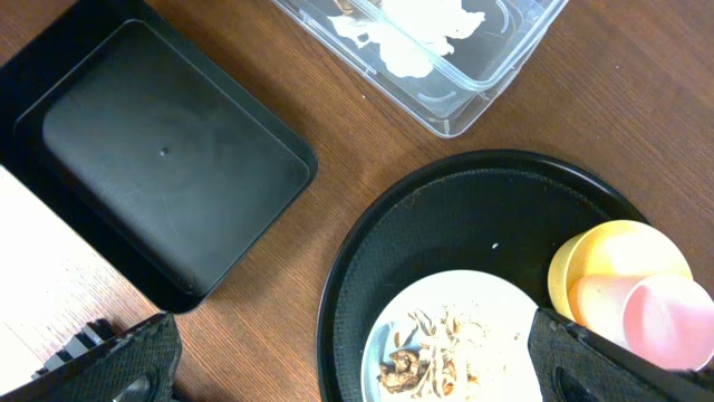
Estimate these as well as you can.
how far away is the yellow bowl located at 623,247 from the camera in this shot
=> 0.338 metres
which way to nudge the arm for the plate located at 454,288, left or right
=> Right
Left or right: where is the round black tray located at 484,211 relative to the jaws?
=> Right
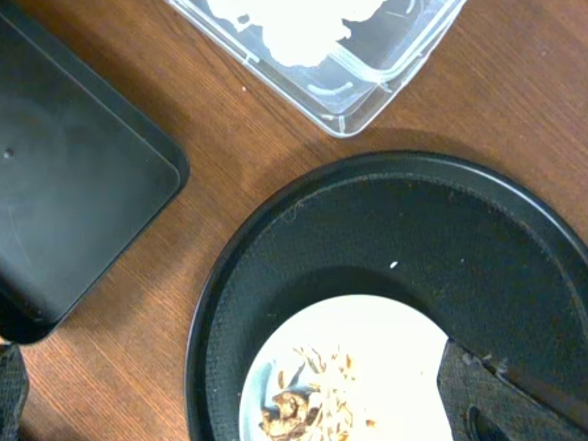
how far away is the pale plate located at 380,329 from the camera in this shot
=> 0.346 metres
which way to nudge the arm for the pale plate, left or right
=> Right
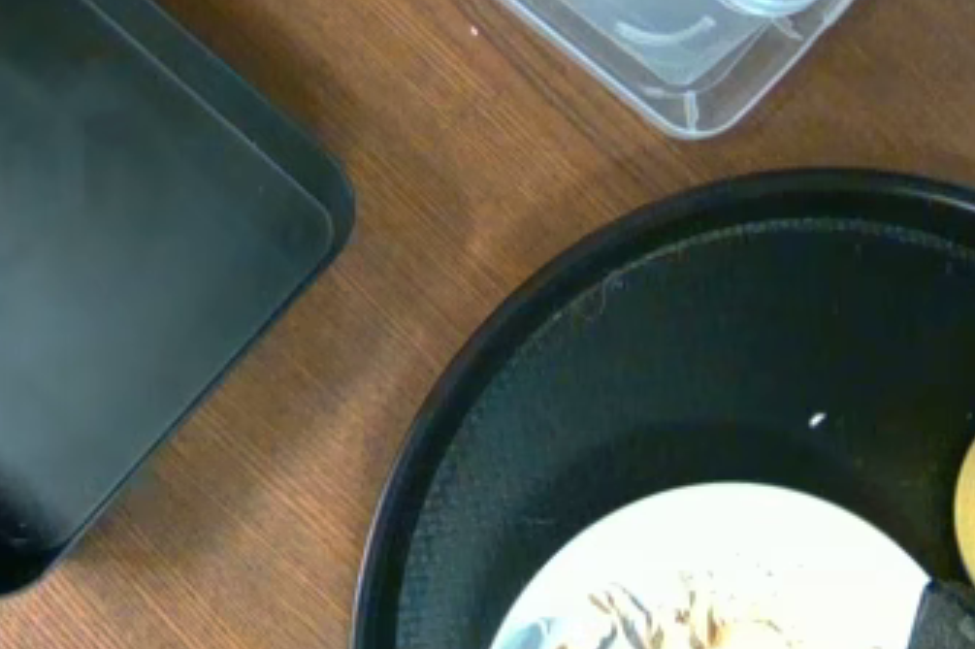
how far away is the round black tray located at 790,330 from the camera in this shot
=> 0.365 metres
which way to nudge the arm for the plate located at 758,536, left or right
=> Right
